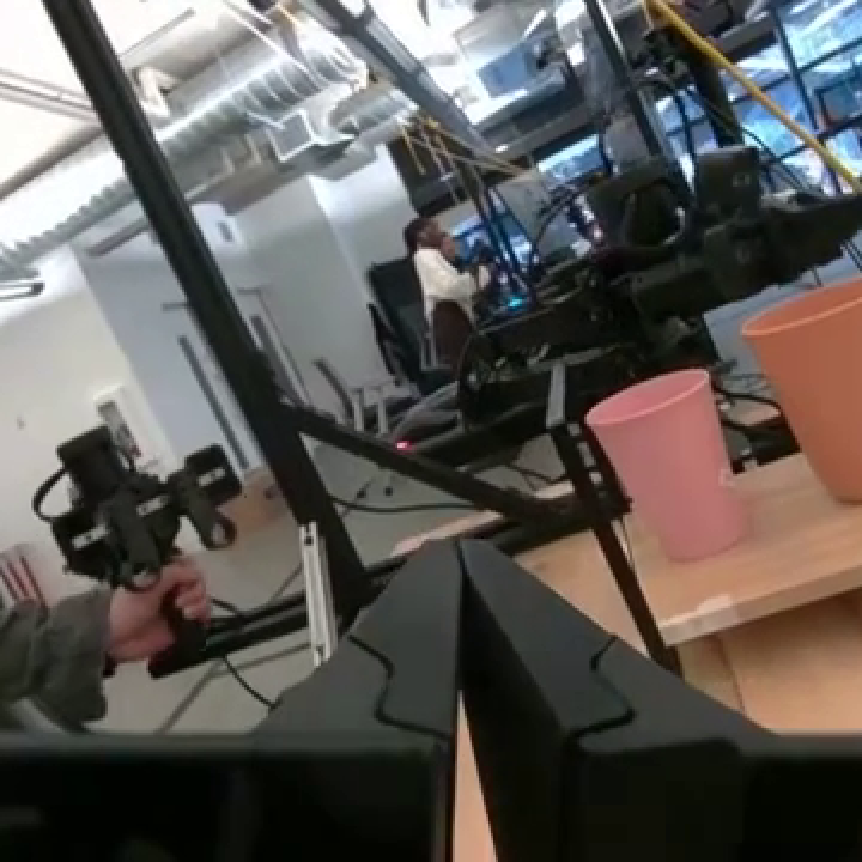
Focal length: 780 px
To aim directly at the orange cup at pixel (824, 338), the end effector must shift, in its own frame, down.
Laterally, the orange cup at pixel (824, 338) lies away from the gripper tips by 23 cm to the right.
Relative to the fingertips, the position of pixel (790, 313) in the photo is higher.
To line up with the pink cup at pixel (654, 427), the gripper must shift right.
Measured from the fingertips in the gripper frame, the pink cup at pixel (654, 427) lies 15 cm to the right, 10 cm down and 35 cm forward.
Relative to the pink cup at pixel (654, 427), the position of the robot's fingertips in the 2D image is lower.
